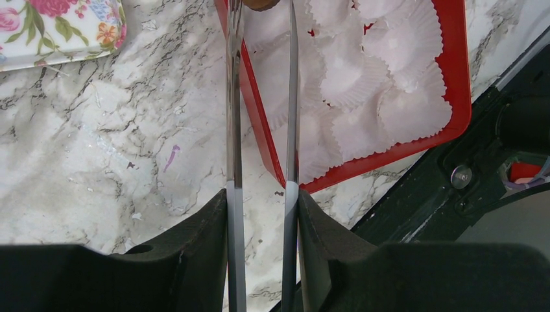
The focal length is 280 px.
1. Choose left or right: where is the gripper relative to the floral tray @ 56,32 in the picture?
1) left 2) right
2
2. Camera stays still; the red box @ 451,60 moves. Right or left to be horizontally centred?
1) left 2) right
1
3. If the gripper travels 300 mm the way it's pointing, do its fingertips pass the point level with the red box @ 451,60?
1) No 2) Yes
2
